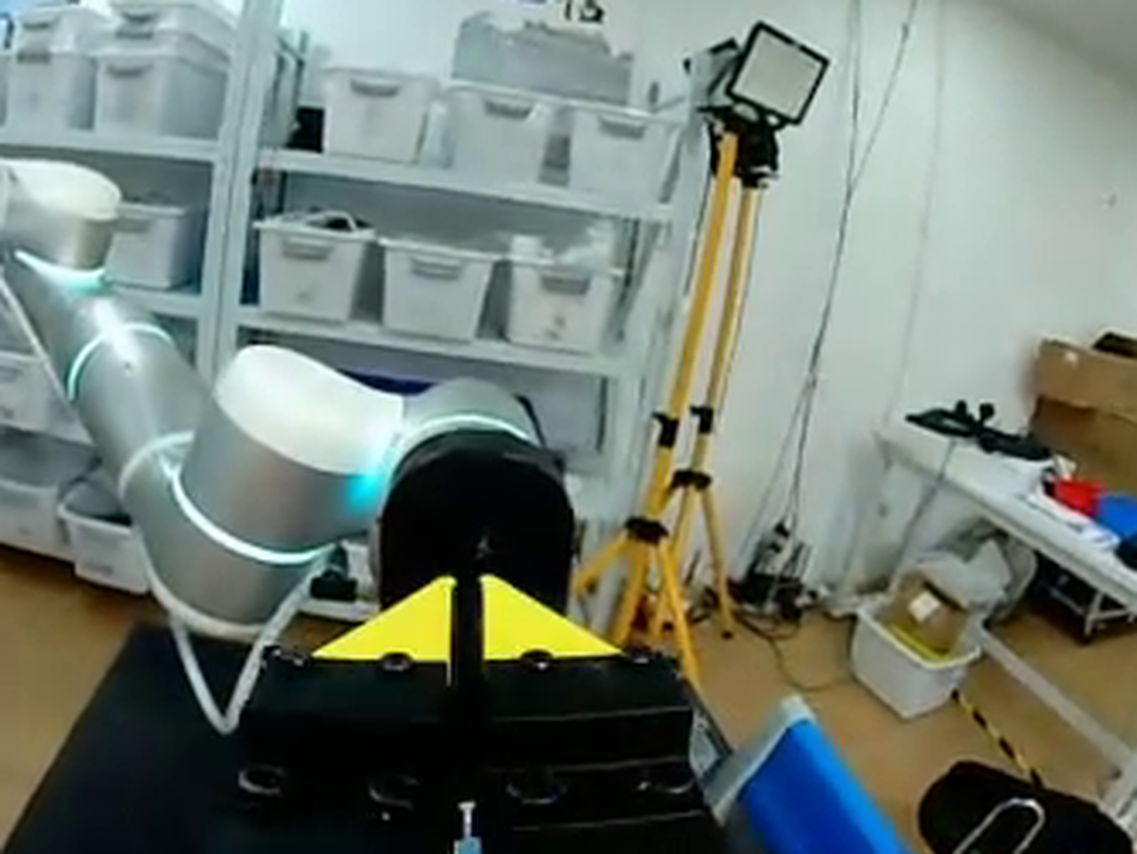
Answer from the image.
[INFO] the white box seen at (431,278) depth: 1.8 m.
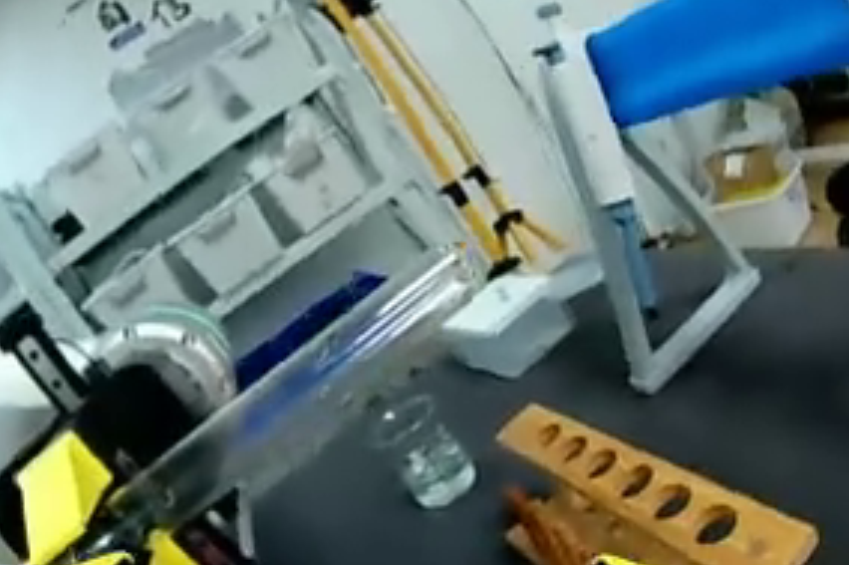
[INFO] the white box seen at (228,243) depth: 1.8 m.
